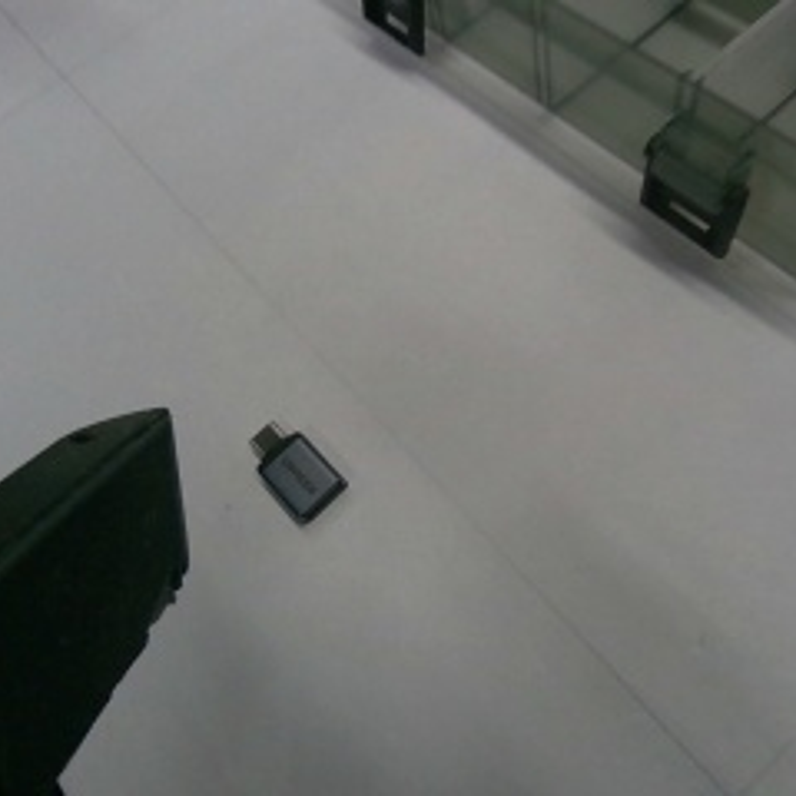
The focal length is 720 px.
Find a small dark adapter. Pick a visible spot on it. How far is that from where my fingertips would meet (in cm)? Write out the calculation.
Where the fingertips would meet: pixel (526, 439), depth ≈ 11.2 cm
Small dark adapter: pixel (303, 479), depth ≈ 17.6 cm
Ahead = object depth − fingertip depth = 17.6 − 11.2 = 6.4 cm
Right of the fingertips ≈ -4.9 cm
Down from the fingertips ≈ 1.4 cm
Straight-line distance = √(ahead² + right² + down²) = √(6.4² + (-4.9)² + 1.4²) = 8.2 cm
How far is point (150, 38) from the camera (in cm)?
26.1
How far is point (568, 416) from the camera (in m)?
0.180
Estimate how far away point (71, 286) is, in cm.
22.0
